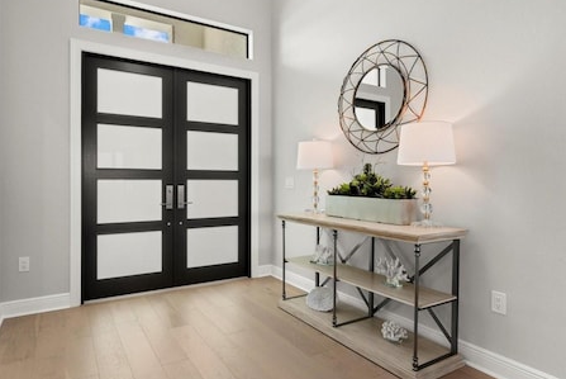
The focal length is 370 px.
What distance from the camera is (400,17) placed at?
2.69m

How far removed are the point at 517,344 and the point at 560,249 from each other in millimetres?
576

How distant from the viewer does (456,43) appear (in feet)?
7.71

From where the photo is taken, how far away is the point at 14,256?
280 cm

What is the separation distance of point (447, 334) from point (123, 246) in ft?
8.95

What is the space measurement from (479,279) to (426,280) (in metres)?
0.36

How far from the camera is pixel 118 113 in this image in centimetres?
329

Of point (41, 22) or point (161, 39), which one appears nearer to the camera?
point (41, 22)

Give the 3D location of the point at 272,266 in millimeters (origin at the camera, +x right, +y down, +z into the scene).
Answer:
(-127, 875, 4139)

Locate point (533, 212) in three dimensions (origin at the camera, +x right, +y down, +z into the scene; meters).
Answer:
(1.31, 0.12, 2.00)

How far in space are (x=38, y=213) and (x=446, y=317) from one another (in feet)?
10.3

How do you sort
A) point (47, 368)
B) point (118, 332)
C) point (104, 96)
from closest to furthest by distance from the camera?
point (47, 368) < point (118, 332) < point (104, 96)

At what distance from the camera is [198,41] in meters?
3.75

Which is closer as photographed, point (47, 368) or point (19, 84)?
point (47, 368)

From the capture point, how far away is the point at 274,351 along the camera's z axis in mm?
2343

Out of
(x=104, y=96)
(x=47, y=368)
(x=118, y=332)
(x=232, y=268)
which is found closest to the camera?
(x=47, y=368)

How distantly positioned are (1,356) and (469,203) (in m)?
3.02

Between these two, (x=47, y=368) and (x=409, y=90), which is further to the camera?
(x=409, y=90)

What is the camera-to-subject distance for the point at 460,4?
2.33m

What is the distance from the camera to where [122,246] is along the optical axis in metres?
3.32

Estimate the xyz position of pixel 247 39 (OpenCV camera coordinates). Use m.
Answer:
(-0.41, -1.68, 4.10)

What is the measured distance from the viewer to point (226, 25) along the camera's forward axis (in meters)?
3.90

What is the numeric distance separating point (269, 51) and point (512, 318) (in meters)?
3.39
